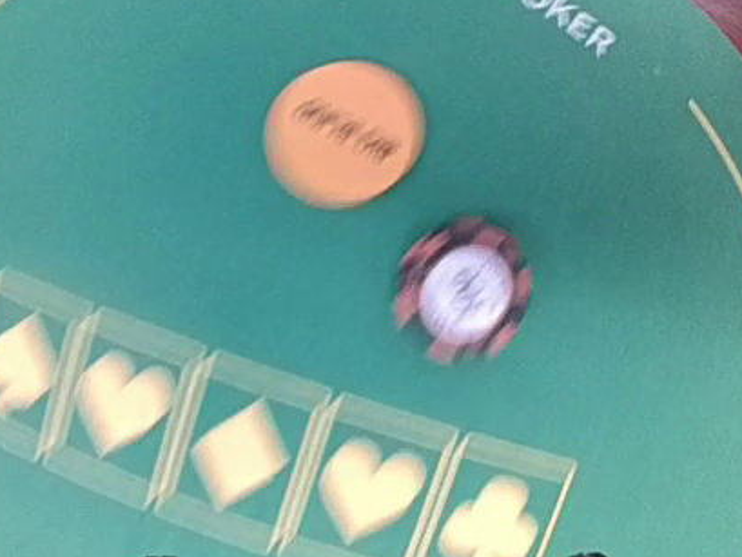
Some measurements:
How broad is the orange disc in centimeters? Round it.
5

Determine the distance from the single red-edged poker chip at (463, 291) to the orange disc at (345, 135). Give it in centimeters. Round it.
7

camera to the green mat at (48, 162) distance pls
Give it in centimeters. Round it.
21

